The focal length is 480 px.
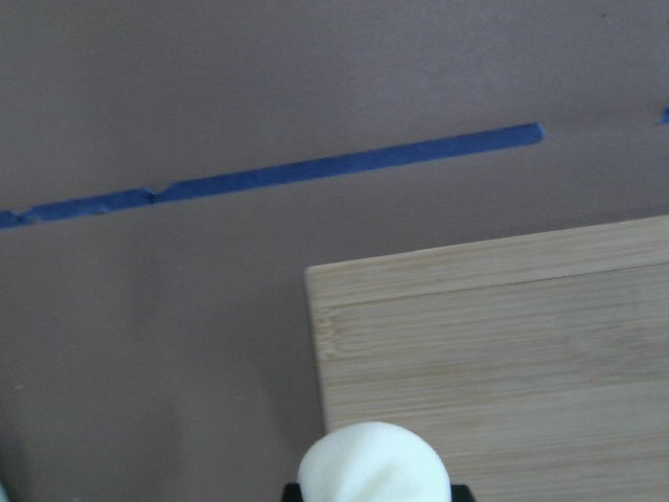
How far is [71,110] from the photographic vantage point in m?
0.265

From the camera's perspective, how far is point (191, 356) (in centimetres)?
24.0

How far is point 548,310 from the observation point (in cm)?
20.5

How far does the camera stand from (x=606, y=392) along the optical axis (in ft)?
0.650

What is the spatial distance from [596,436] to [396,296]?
98 mm

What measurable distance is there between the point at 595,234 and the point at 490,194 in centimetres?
4.8

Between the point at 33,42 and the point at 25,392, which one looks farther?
the point at 33,42

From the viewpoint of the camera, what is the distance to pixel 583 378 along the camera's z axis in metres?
0.200

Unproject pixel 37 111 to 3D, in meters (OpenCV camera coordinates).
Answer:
(-0.166, -0.077, 0.267)

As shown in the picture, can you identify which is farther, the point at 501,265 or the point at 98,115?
the point at 98,115

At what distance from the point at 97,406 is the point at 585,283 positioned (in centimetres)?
23.8

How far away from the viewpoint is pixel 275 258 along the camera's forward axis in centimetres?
24.0

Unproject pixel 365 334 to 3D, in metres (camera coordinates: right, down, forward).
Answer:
(0.013, 0.037, 0.213)

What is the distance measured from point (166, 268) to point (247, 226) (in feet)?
0.154

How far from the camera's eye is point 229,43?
0.841 ft

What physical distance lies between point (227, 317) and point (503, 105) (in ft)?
0.558

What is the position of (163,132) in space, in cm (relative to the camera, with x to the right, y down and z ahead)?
(-9.1, -6.2, 25.6)

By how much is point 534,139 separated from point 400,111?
0.065 meters

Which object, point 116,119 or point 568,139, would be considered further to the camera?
point 116,119

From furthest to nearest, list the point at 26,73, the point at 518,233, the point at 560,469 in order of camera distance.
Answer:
the point at 26,73
the point at 518,233
the point at 560,469

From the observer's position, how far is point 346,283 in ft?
0.713

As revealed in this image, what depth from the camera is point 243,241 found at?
9.57 inches

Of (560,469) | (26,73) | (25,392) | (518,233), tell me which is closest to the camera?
(560,469)
